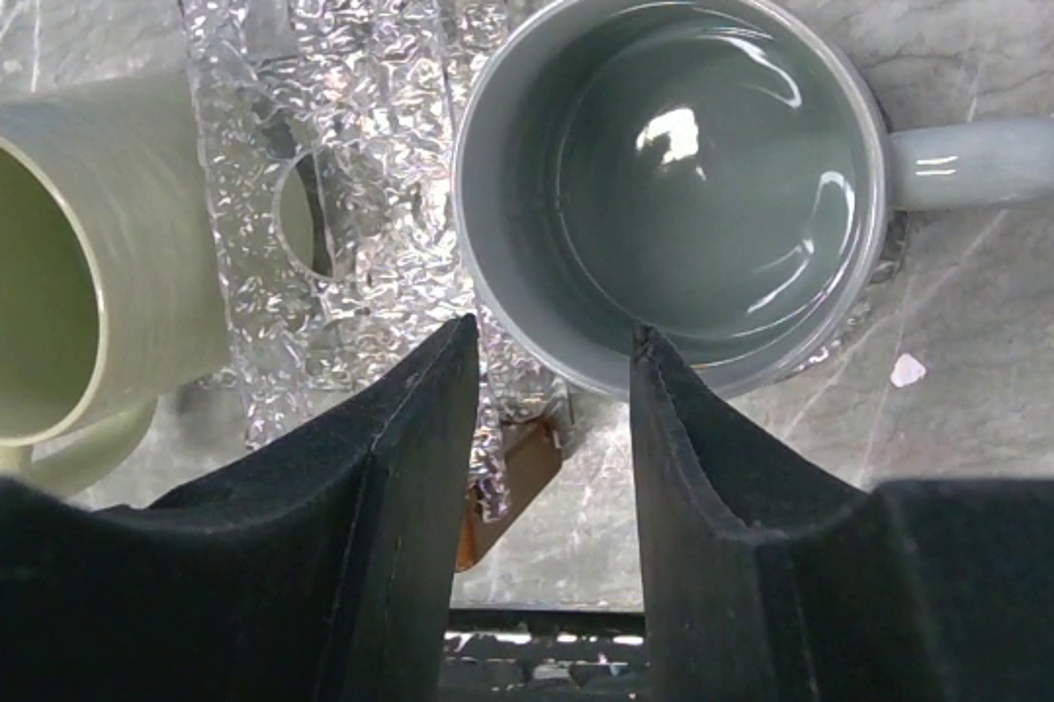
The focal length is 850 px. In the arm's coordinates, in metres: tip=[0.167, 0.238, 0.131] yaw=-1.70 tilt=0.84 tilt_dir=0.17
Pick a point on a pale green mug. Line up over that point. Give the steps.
Pale green mug: at (34, 296)
Spot straight below the gripper: (687, 269)
Gap right in the image ≈ -0.202 m
Gap up in the image ≈ -0.010 m
Image right, in the arm's axes = (cos(yaw), sin(yaw)) = (cos(-1.70), sin(-1.70)) = (-0.129, -0.992)
Image up, in the arm's axes = (-sin(yaw), cos(yaw)) = (0.992, -0.129)
Move = gap right × image right + gap up × image up = -0.202 × (-0.129, -0.992) + (-0.010) × (0.992, -0.129) = (0.016, 0.202) m
New position = tip + move = (0.167, 0.238) + (0.016, 0.202) = (0.183, 0.440) m
Distance to move = √(0.016² + 0.202²) = 0.203 m
Lined up to begin with (within 0.02 m)? 0.203 ≥ 0.02, so no
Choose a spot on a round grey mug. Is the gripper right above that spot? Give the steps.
Round grey mug: at (685, 175)
Spot straight below the gripper: (687, 269)
Gap right in the image ≈ -0.002 m
Gap up in the image ≈ 0.028 m
Image right, in the arm's axes = (cos(yaw), sin(yaw)) = (cos(-1.70), sin(-1.70)) = (-0.129, -0.992)
Image up, in the arm's axes = (-sin(yaw), cos(yaw)) = (0.992, -0.129)
Move = gap right × image right + gap up × image up = -0.002 × (-0.129, -0.992) + 0.028 × (0.992, -0.129) = (0.028, -0.002) m
New position = tip + move = (0.167, 0.238) + (0.028, -0.002) = (0.195, 0.236) m
Distance to move = √(0.028² + (-0.002)²) = 0.028 m
Lined up (within 0.02 m)? 0.028 ≥ 0.02, so no
